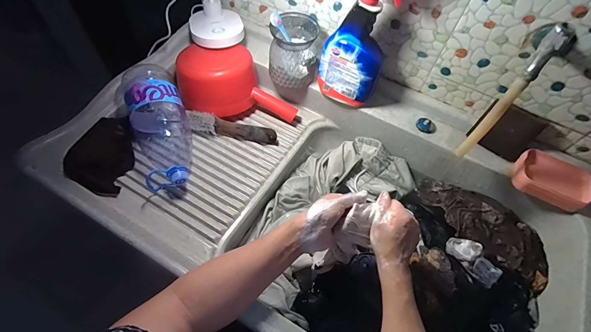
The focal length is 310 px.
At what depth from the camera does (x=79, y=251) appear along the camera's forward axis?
574mm

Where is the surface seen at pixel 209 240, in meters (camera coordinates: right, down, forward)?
(-0.150, 0.129, 0.548)

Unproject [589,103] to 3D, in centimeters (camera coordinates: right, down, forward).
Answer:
(50.6, -10.8, 54.1)

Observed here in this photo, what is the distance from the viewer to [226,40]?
0.70 metres

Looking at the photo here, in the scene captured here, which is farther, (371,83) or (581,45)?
(371,83)

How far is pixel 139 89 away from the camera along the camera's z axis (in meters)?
0.59

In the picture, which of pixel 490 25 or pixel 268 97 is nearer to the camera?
pixel 490 25

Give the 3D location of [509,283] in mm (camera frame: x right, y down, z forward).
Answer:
(401, 222, 590)

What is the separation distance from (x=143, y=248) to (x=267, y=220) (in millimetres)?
233

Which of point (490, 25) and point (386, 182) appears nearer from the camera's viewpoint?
point (490, 25)

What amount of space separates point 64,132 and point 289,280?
0.51 m

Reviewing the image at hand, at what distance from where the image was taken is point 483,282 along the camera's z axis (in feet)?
1.81

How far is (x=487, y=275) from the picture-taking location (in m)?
0.56

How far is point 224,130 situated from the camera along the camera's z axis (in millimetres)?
683

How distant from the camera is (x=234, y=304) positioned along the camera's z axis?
428 mm

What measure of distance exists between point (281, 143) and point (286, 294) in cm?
31.5

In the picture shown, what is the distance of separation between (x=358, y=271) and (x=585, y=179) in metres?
0.46

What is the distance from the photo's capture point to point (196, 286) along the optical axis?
413mm

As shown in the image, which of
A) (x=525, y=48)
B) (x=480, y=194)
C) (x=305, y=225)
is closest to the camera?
(x=305, y=225)

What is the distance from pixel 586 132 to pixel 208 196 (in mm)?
715

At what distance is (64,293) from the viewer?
565 mm

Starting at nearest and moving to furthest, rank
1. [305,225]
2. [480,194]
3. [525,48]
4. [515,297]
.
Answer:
[305,225]
[525,48]
[515,297]
[480,194]

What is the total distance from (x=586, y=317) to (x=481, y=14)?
513 mm
